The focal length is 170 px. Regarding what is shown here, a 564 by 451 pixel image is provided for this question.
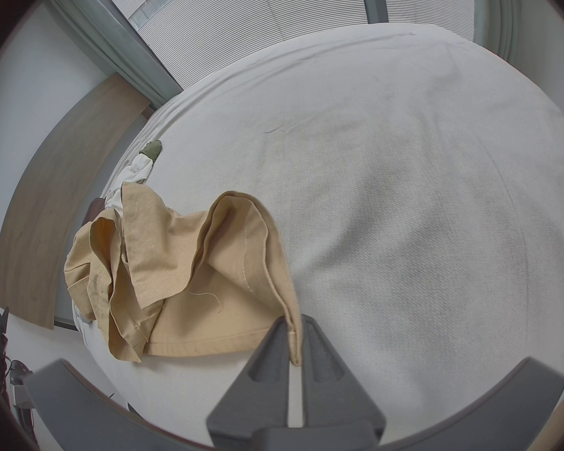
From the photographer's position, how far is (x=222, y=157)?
24.8 cm

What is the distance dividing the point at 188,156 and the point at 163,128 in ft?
1.193

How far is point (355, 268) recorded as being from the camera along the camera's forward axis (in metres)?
0.115

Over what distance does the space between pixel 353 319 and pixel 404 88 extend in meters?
0.308

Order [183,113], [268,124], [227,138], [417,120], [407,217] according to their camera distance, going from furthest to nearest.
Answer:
[183,113] > [227,138] > [268,124] > [417,120] > [407,217]

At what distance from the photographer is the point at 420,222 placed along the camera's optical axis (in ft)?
0.343

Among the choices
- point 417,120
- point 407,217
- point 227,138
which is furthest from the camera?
point 227,138

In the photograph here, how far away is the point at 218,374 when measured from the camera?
0.115 m

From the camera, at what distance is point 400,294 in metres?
0.094

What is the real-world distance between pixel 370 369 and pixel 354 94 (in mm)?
317

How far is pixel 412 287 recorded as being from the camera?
92 mm

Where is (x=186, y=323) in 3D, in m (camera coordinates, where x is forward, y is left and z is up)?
(0.139, 0.094, -0.094)

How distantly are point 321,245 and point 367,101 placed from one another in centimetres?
20.9

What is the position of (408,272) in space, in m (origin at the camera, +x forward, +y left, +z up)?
(0.097, -0.088, -0.033)

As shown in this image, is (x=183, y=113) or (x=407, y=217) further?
(x=183, y=113)

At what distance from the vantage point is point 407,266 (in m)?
0.099

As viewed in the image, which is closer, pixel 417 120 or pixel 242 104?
pixel 417 120

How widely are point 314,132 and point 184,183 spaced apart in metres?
0.224

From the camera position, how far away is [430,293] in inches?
3.35

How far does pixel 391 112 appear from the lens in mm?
159

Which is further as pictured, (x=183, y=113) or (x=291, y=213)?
(x=183, y=113)

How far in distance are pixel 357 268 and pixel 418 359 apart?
0.080m

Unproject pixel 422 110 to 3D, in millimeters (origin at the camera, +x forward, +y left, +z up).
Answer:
(143, -171, 144)
